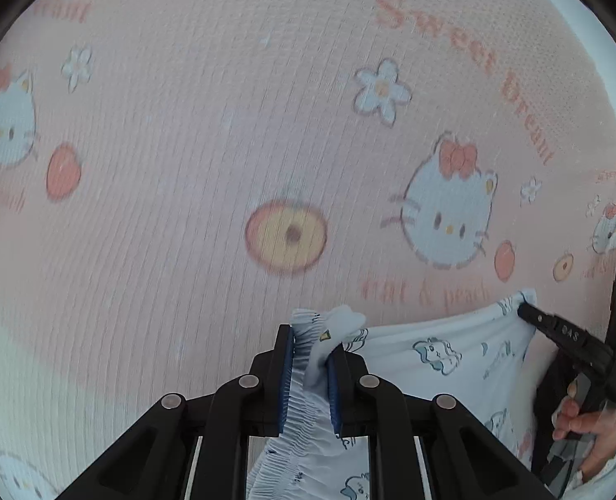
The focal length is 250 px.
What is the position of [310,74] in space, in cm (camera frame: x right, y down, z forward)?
(0.2, -14.5, 17.3)

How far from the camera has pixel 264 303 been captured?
0.20 meters

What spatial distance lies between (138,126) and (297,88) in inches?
6.00

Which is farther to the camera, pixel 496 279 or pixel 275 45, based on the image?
pixel 496 279

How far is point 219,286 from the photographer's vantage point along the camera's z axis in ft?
0.65

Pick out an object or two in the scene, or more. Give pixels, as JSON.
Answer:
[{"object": "shorts", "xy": [435, 355]}]

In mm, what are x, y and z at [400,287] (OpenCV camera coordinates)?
(93, 37, 242)

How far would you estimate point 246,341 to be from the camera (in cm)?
18.2

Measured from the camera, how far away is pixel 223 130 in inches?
7.60

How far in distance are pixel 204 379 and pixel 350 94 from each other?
0.836 ft

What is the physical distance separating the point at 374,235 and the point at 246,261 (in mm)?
121

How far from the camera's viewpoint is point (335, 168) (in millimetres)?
214

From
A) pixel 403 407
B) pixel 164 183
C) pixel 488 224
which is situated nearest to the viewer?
pixel 403 407

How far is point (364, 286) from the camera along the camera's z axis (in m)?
0.23

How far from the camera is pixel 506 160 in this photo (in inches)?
8.31

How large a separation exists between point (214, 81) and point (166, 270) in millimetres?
167

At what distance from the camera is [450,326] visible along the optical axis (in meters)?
0.18

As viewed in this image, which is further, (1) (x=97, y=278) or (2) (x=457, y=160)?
(2) (x=457, y=160)
